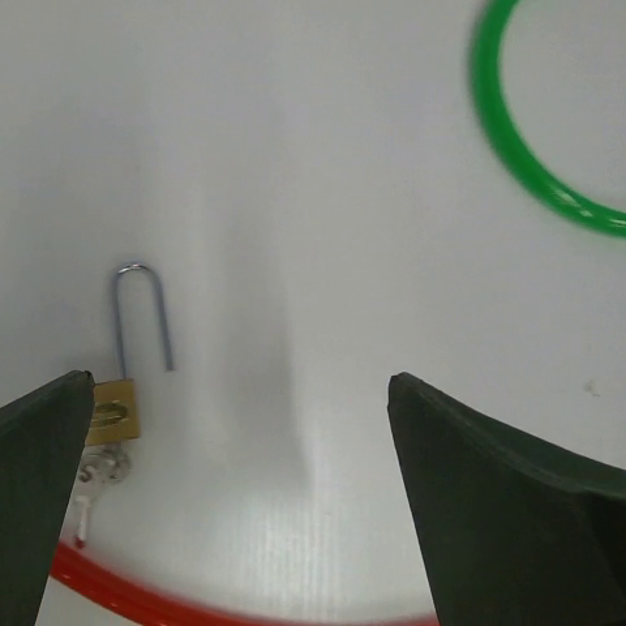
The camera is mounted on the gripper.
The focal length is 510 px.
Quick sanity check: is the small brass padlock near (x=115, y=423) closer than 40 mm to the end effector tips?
Nope.
